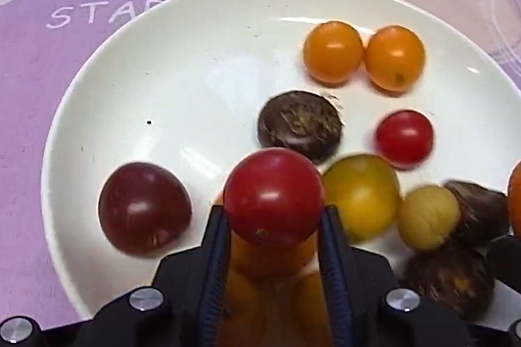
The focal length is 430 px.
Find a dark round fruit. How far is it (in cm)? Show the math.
Location: (304, 122)
Edge pixels: (260, 111), (340, 135)
Size in pixels = sqrt((340 - 260)**2 + (135 - 111)**2) = 84 px
True size ~ 4.0 cm
Depth = focal length * true size / size in pixels = 430 * 4.0 / 84 = 20.5 cm
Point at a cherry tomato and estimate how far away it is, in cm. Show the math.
Location: (272, 195)
Edge pixels: (223, 197), (323, 197)
Size in pixels = 323 - 223 = 100 px
True size ~ 2.7 cm
Depth = focal length * true size / size in pixels = 430 * 2.7 / 100 = 11.6 cm
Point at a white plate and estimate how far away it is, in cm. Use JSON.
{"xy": [175, 91], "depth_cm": 23.5}
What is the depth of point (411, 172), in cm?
21.9
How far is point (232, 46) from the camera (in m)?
0.25
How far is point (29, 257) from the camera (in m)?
0.17
